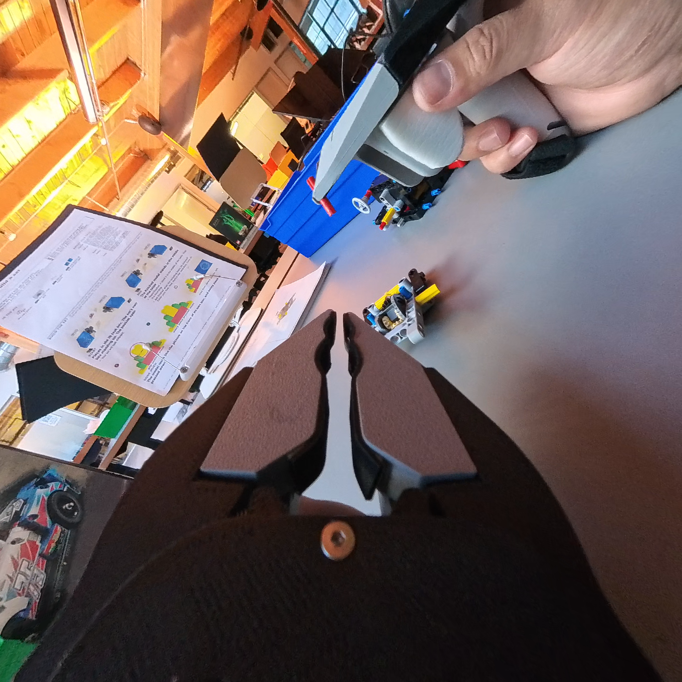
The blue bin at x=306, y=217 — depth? 18.7 inches.
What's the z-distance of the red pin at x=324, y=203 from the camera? 6.6 inches.
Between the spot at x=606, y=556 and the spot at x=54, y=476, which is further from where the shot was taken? The spot at x=54, y=476.
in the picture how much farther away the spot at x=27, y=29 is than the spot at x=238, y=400 115.9 inches.
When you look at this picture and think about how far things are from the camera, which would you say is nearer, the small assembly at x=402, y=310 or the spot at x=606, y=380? The spot at x=606, y=380.
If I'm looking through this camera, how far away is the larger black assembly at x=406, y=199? 11.3 inches.
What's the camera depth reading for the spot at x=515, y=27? 4.8 inches.
